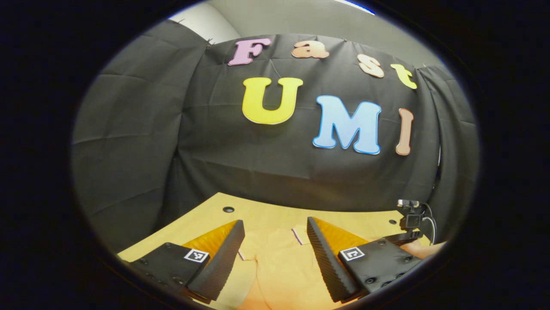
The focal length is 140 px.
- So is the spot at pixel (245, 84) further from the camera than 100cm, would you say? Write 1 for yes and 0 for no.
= 0
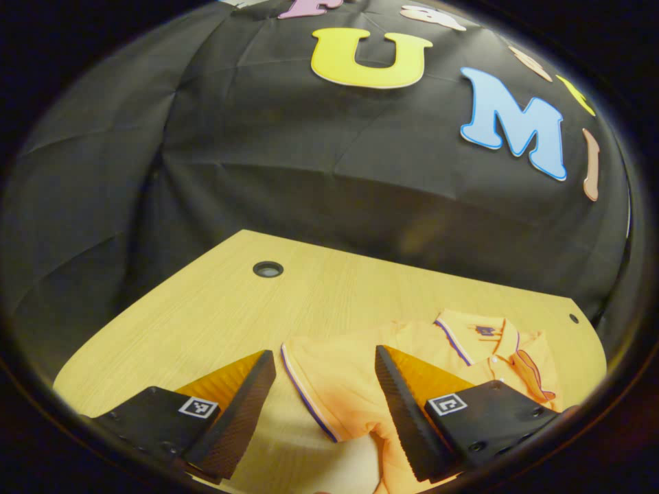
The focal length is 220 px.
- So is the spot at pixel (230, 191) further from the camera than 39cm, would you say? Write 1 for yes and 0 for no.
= 1
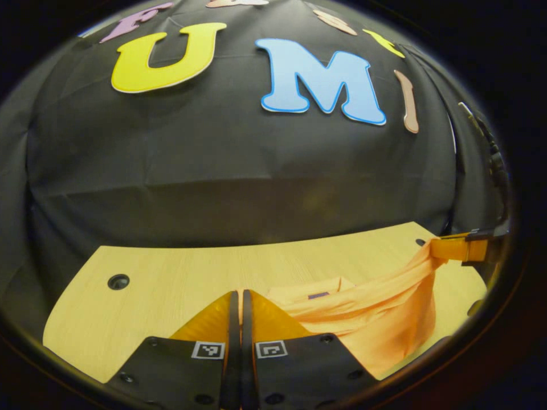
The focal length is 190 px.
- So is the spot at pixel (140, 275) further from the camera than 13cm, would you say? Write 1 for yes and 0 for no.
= 1
